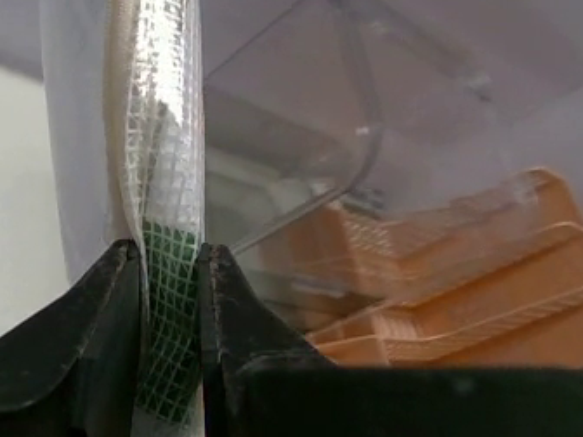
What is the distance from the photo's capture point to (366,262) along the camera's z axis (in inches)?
36.39

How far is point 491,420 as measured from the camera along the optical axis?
0.113ft

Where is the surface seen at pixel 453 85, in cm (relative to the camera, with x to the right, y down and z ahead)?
(13.9, -11.6, 61.2)

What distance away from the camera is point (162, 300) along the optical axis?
13.5 centimetres

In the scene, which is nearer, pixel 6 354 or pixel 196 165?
pixel 6 354

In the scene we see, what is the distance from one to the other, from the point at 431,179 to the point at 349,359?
0.243 m

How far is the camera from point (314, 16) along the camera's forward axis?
0.497m

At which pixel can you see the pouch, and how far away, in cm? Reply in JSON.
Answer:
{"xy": [148, 71], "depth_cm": 13.2}

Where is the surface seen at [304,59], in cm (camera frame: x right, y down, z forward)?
(0.9, -11.6, 49.7)

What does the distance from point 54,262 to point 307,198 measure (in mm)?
263

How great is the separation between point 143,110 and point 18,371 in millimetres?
69

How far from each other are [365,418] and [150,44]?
4.40 inches

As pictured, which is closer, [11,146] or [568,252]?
[11,146]

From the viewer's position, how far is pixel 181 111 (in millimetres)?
138

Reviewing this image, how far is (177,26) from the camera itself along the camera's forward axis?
13.6 cm

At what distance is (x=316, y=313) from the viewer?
694mm

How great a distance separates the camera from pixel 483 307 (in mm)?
977
